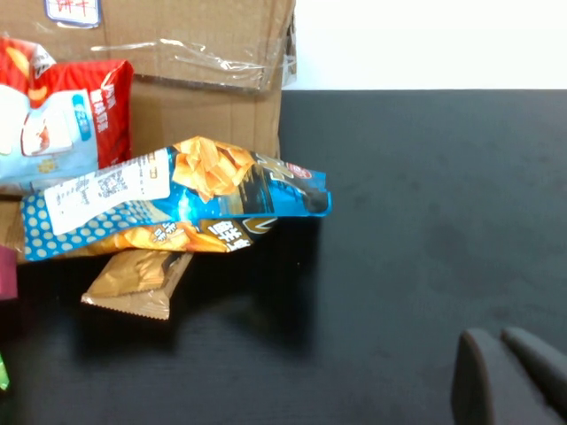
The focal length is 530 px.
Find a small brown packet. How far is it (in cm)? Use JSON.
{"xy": [136, 283], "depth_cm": 36.0}
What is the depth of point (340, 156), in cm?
51.7
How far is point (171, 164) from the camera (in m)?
0.339
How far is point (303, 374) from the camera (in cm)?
34.7
